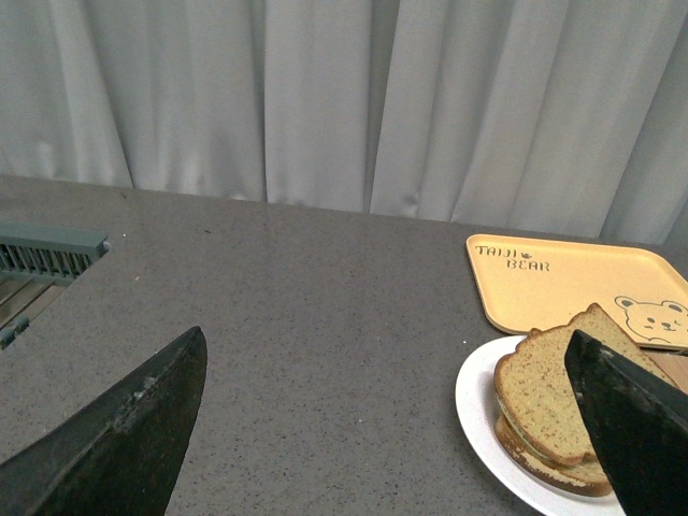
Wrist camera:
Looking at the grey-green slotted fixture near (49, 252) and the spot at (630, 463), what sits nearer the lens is the spot at (630, 463).
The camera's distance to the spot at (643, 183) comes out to 26.9 in.
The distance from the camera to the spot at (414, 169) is 27.3 in.
